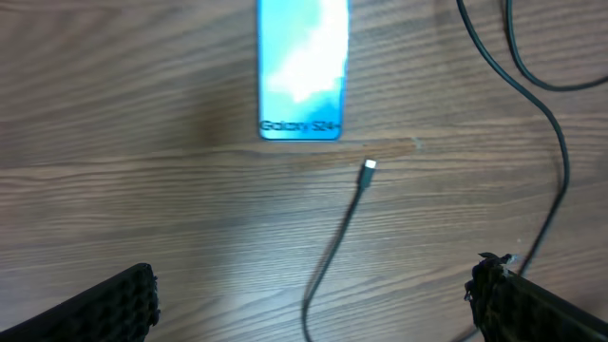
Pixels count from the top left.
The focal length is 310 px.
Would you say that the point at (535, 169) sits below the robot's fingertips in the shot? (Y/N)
N.
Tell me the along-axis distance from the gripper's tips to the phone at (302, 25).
Around 8.5 inches to go.
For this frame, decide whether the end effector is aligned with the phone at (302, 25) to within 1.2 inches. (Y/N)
N
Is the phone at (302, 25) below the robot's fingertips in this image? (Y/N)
N.
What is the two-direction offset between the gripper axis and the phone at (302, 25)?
It's 0.1 inches left and 2.7 inches up.
